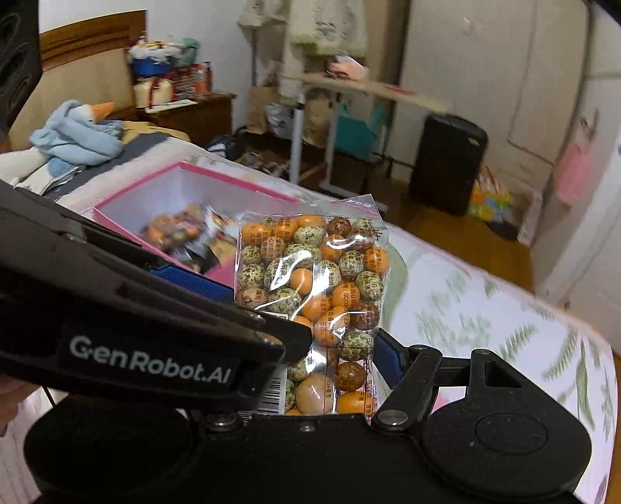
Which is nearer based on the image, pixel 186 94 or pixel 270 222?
pixel 270 222

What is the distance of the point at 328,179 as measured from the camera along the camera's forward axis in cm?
145.7

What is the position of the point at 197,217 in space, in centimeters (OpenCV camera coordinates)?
(-15.4, -7.4, 38.7)

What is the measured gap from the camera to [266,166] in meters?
1.531

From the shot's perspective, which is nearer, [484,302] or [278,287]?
[278,287]

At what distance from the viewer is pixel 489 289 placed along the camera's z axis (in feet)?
1.494

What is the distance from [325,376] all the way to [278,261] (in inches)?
2.35

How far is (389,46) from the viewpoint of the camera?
51.39 inches

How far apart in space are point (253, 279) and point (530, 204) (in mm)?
1811

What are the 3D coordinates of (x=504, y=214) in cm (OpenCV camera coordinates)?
(121.8, -34.1, 144.5)

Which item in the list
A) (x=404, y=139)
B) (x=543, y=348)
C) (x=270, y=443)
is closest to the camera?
(x=270, y=443)

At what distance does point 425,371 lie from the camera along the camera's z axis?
74mm

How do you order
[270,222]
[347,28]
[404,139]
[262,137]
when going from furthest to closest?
[262,137], [404,139], [347,28], [270,222]

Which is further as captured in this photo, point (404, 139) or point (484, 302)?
point (404, 139)

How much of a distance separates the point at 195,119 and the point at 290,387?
1342 mm

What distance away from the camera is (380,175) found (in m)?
1.748

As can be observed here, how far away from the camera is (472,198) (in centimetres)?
144.2

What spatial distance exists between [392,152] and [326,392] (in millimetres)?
1782

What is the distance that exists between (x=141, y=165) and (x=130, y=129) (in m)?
0.373

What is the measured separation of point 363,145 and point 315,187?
40.0 cm

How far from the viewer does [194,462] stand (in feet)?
0.141

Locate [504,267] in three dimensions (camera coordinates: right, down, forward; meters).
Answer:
(1.007, -0.011, 1.215)

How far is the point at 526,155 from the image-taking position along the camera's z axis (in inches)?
47.88
